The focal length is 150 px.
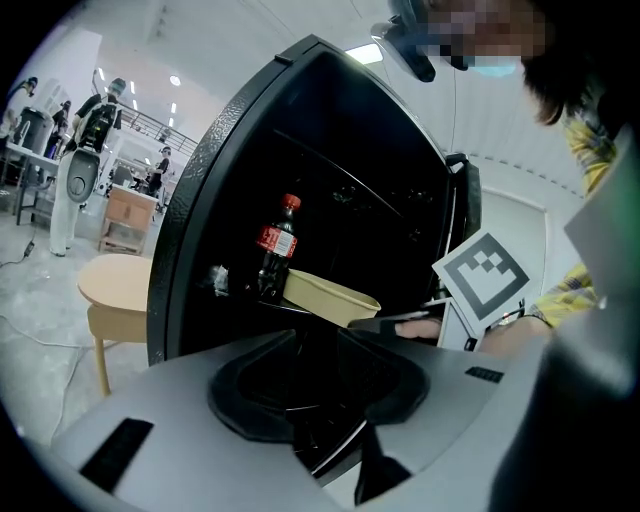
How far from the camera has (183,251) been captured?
87 mm

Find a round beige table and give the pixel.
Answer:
(115, 281)

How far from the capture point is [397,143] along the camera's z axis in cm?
19.8

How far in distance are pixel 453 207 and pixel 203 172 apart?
0.36 meters

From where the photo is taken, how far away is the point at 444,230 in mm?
225

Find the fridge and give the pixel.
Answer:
[330, 149]

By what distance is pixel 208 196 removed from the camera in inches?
3.46

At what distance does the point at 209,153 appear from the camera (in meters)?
0.08

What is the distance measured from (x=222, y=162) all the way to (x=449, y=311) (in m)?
0.20

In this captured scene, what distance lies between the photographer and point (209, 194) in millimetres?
88

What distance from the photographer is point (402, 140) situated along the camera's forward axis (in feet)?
0.63

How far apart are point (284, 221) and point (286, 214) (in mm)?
12

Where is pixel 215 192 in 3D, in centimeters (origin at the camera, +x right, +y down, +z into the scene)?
(-7.3, -4.5, 9.0)

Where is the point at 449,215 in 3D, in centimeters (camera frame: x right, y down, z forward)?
(24.4, -7.5, 22.4)

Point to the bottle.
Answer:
(275, 249)

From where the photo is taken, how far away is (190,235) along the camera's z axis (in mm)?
88
